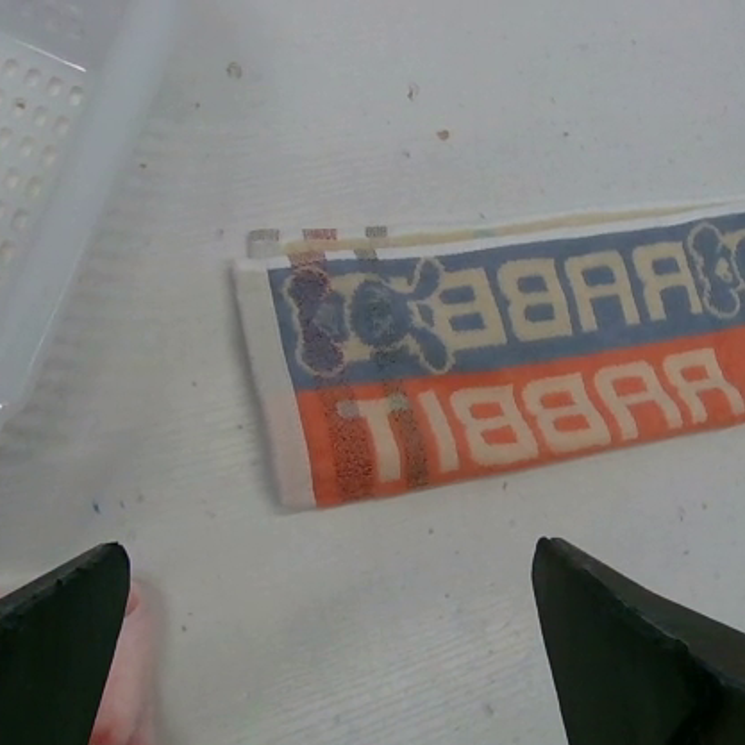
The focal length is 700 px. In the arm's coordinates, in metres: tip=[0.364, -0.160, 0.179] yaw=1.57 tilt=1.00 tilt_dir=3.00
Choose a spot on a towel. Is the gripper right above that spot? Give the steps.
Towel: at (424, 358)
Going straight down, the gripper lands at: (265, 543)
Gap right in the picture ≈ 0.072 m
Gap up in the picture ≈ 0.087 m
Picture right, in the arm's axes = (cos(yaw), sin(yaw)) = (cos(1.57), sin(1.57)) = (0.001, 1.000)
Picture up, in the arm's axes = (-sin(yaw), cos(yaw)) = (-1.000, 0.001)
Move = gap right × picture right + gap up × picture up = 0.072 × (0.001, 1.000) + 0.087 × (-1.000, 0.001) = (-0.087, 0.072) m
Target = tip + move = (0.364, -0.160) + (-0.087, 0.072) = (0.277, -0.088) m
Length of the move = √((-0.087)² + 0.072²) = 0.113 m
Lined up (within 0.02 m)? 0.113 ≥ 0.02, so no
